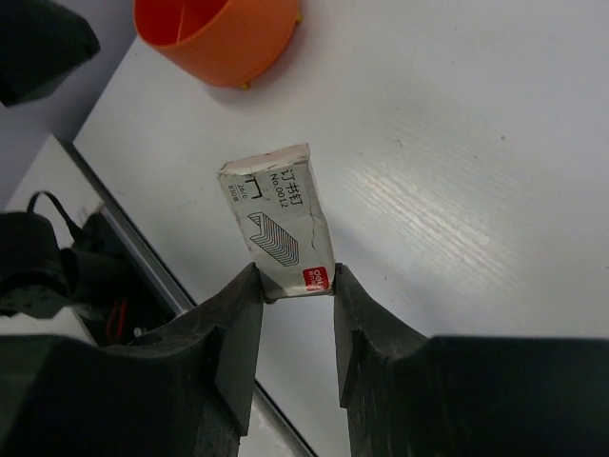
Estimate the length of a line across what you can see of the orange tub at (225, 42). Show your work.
True span ~ 13.1 cm
Edge pixels: (147, 43), (286, 43)
Apparent span = 286 - 147 = 139 px
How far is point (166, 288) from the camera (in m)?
0.40
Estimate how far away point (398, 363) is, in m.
0.03
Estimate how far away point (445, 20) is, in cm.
31.3
